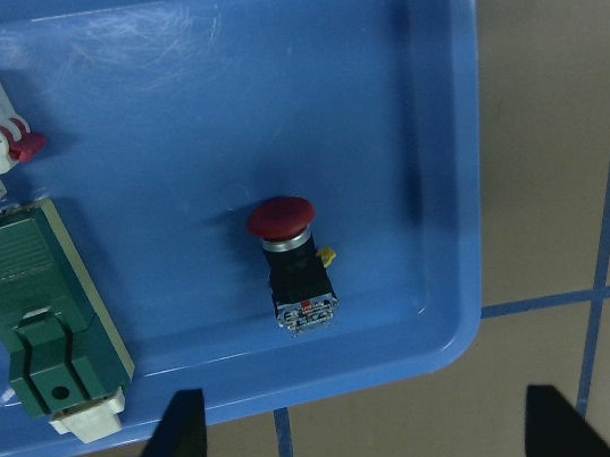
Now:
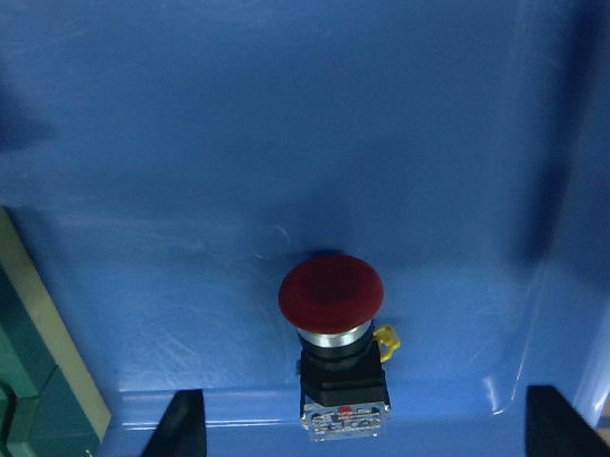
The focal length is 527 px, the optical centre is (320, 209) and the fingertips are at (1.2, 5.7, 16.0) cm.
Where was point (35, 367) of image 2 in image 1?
[84, 308]
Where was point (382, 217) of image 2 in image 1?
[306, 166]
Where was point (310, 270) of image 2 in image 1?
[265, 207]
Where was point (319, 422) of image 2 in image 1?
[290, 319]
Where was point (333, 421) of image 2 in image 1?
[299, 316]
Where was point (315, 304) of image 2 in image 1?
[271, 220]
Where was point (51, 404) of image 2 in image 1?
[96, 337]
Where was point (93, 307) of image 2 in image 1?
[115, 269]
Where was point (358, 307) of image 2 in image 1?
[299, 218]
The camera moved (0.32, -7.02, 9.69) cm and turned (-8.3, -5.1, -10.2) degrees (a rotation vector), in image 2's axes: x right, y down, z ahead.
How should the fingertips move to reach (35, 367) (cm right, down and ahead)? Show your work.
In image 1: (84, 308)
Lens distortion: small
Without the rotation = (84, 308) rotated by (8.3, 5.1, 10.2) degrees = (134, 192)
Shift in y = 192 − 367 = -175 px
Pixels from centre = 192 − 209 = -17 px
Depth = (focal length × move down − pixels from centre × move ahead) ÷ shift = (527 × (-7.02) − (-17) × 9.69) ÷ (-175) = (-3699.54 − (-164.73)) ÷ (-175) = -3534.81 ÷ (-175) = 20.2 cm
Right of the camera = (x − centre x) × depth ÷ focal length = (35 − 320) × 20.2 ÷ 527 = -10.9 cm
Down from the camera = (y − centre y) × depth ÷ focal length = (367 − 209) × 20.2 ÷ 527 = 6.1 cm
From the fingertips = (right, down, depth) − fingertips = (-10.9, 6.1, 20.2) − (1.2, 5.7, 16.0) = (-12.1, 0.4, 4.2) cm
Would closing now pinch that exact spot? no
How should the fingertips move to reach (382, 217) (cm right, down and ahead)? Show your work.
In image 1: (306, 166)
Lens distortion: small
Without the rotation = (306, 166) rotated by (8.3, 5.1, 10.2) degrees = (368, 90)
Shift in y = 90 − 217 = -127 px
Pixels from centre = 90 − 209 = -119 px
Depth = (focal length × move down − pixels from centre × move ahead) ÷ shift = (527 × (-7.02) − (-119) × 9.69) ÷ (-127) = (-3699.54 − (-1153.11)) ÷ (-127) = -2546.43 ÷ (-127) = 20.1 cm
Right of the camera = (x − centre x) × depth ÷ focal length = (382 − 320) × 20.1 ÷ 527 = 2.4 cm
Down from the camera = (y − centre y) × depth ÷ focal length = (217 − 209) × 20.1 ÷ 527 = 0.3 cm
From the fingertips = (right, down, depth) − fingertips = (2.4, 0.3, 20.1) − (1.2, 5.7, 16.0) = (1.2, -5.4, 4.1) cm
Would closing now pinch that exact spot? no
